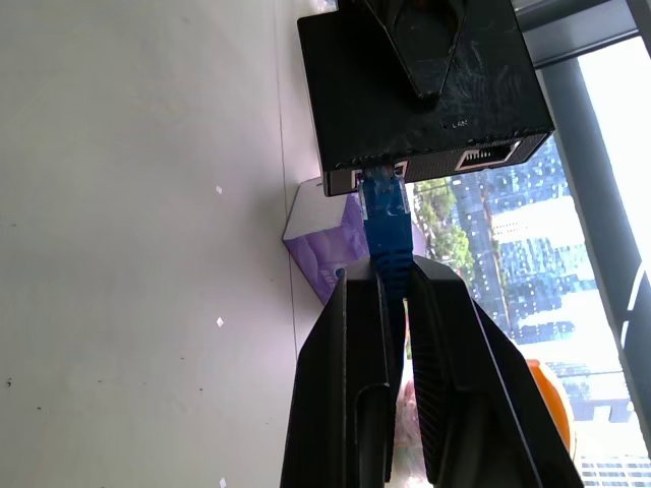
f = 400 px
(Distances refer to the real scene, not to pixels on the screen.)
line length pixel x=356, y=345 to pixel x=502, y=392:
2.3 cm
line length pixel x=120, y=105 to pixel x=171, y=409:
17.5 cm
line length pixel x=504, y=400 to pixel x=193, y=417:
21.5 cm
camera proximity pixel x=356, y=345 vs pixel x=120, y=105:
Pixel x=356, y=345
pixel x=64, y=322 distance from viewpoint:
17.5 cm
